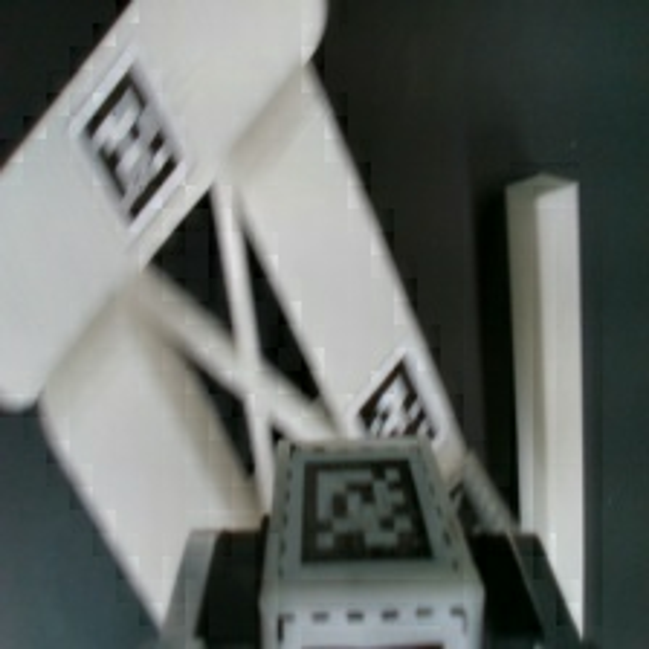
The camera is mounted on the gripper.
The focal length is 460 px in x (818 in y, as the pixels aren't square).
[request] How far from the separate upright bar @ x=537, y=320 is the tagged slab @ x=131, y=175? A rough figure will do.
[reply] Just about 19 centimeters.
